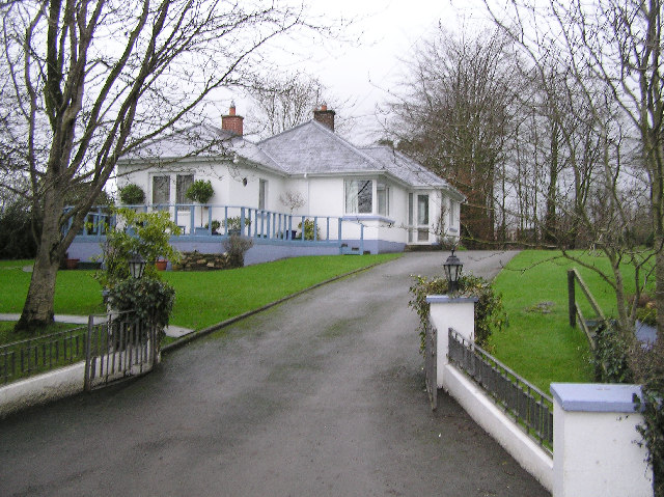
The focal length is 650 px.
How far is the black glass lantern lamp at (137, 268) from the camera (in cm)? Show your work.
Endpoints: (137, 254), (137, 278)
Actual size ≈ 38.8 cm
Size in the image = 278 − 254 = 24 px
Distance from the camera = focal length × actual size ÷ size in the image = 650 × 38.8 ÷ 24 = 1050.8 cm
